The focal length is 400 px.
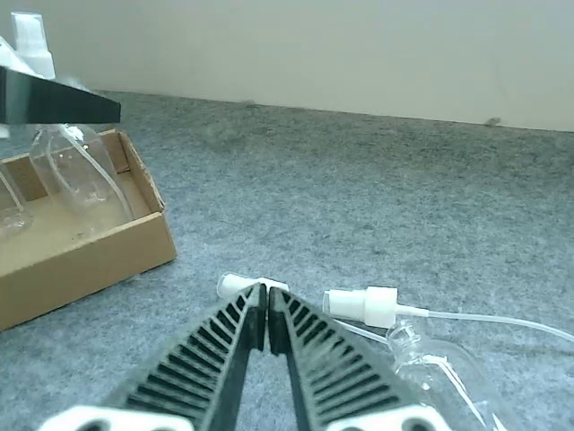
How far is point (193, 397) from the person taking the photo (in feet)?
0.271

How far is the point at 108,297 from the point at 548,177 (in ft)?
1.129

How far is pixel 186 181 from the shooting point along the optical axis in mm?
362

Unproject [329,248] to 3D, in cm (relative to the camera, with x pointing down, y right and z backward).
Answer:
(2.3, 2.3, -28.4)

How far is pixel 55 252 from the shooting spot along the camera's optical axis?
0.234 meters

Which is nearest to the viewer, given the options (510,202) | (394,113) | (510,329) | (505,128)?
(510,329)

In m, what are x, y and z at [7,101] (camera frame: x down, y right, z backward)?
(-0.049, -0.123, -0.171)

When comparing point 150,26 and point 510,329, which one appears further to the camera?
point 150,26

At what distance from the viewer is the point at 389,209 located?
31.4cm

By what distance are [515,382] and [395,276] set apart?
86mm

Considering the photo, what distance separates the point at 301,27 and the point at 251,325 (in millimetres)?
371

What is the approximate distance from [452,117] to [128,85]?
15.97 inches

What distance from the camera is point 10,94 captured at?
6.76 inches

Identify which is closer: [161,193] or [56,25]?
[161,193]

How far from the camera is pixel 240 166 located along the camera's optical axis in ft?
1.237

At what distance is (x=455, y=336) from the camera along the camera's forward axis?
224 mm

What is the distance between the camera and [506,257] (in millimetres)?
267

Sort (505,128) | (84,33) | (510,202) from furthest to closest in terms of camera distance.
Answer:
(84,33) > (505,128) > (510,202)

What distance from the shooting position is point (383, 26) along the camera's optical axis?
38.4cm

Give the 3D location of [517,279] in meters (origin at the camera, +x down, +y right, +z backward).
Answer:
(0.039, 0.137, -0.252)

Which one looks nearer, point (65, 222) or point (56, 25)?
point (65, 222)

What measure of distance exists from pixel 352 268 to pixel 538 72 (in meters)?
0.261

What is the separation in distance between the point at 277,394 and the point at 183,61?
0.411m
